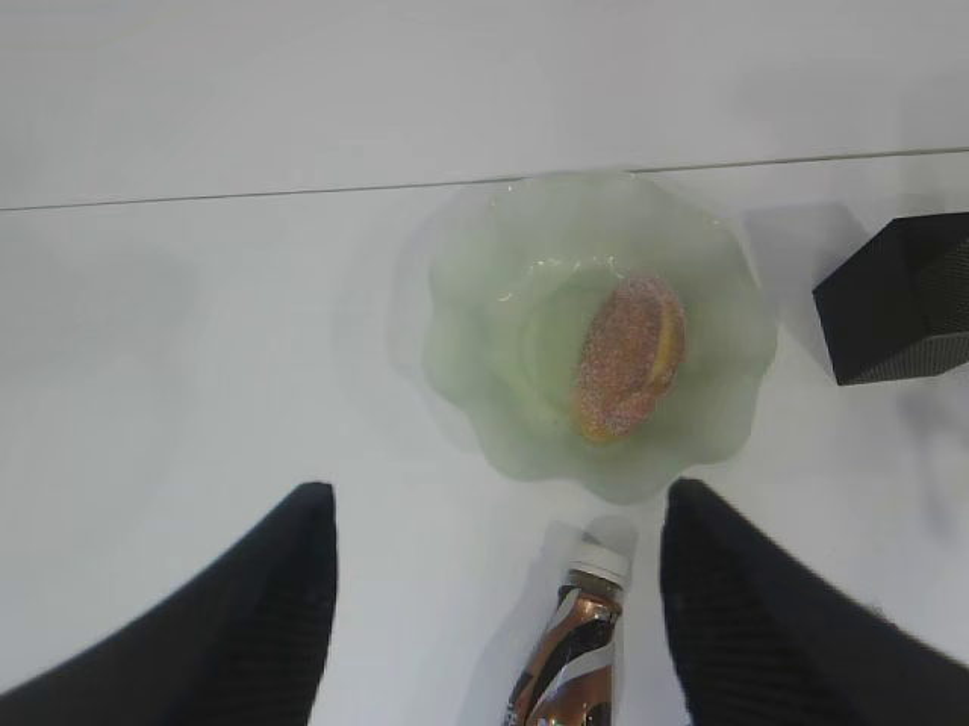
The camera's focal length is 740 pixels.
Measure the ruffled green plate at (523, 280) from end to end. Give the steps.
True size ≈ 21.2 cm
Edge pixels: (431, 293), (765, 370)
Size in the image = √((765 − 431)² + (370 − 293)²) = 343 px
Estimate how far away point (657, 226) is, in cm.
50.2
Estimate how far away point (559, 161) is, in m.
0.562
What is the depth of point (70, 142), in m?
0.558
